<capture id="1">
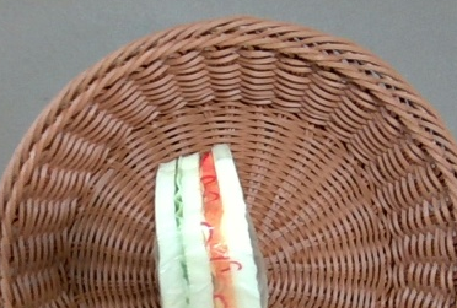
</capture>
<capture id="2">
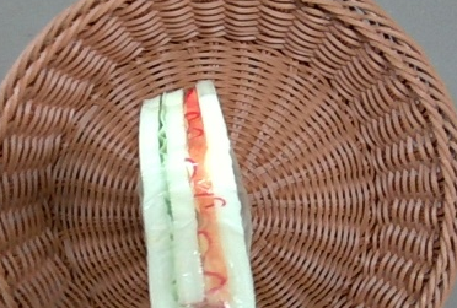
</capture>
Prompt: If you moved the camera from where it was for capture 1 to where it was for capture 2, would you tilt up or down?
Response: Down

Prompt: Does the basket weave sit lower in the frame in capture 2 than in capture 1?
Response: No

